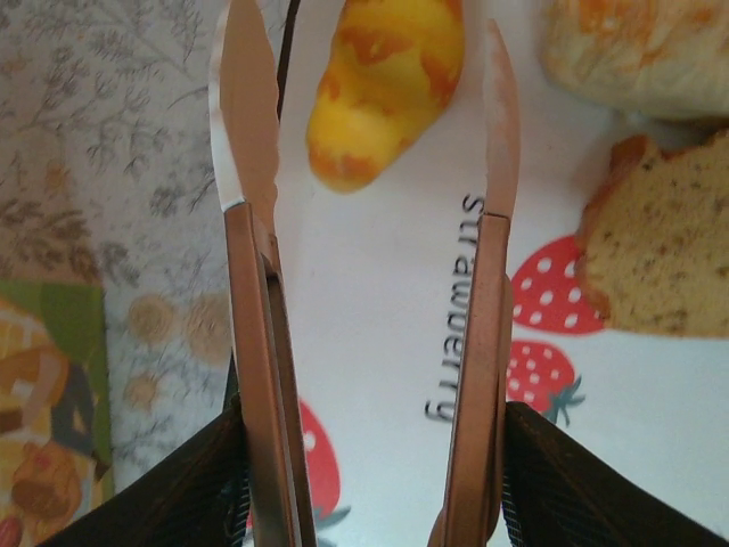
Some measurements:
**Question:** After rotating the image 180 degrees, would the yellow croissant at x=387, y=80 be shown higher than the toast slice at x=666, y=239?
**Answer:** no

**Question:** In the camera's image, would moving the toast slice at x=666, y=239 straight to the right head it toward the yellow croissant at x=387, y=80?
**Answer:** no

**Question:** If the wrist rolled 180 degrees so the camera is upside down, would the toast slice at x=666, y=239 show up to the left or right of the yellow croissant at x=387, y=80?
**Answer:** left

